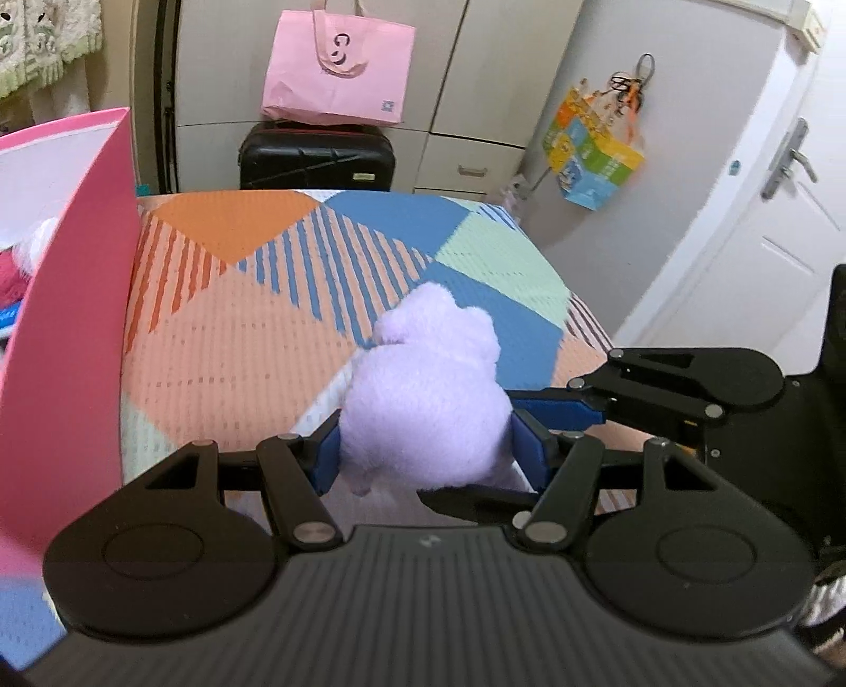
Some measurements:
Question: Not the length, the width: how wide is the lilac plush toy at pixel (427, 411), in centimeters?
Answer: roughly 5.4 cm

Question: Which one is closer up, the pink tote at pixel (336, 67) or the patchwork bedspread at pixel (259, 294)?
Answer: The patchwork bedspread is closer.

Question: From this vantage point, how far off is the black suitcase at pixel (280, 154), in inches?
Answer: That's 28.6 in.

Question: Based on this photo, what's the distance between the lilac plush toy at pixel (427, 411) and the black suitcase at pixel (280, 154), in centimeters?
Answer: 77.6 cm

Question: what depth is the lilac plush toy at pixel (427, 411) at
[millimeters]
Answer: 125 mm.

